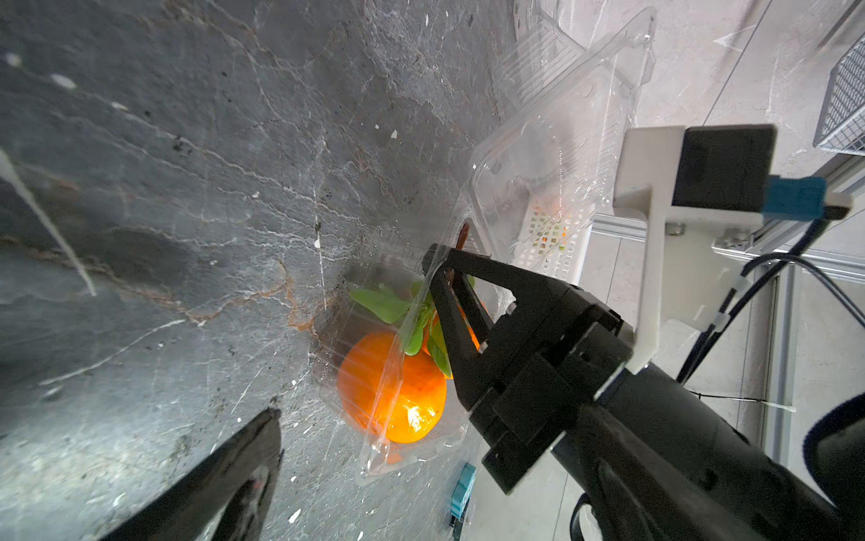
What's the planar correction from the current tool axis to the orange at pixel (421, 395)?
left by 5 mm, down by 50 mm
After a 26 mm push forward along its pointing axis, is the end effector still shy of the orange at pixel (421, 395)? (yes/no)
yes
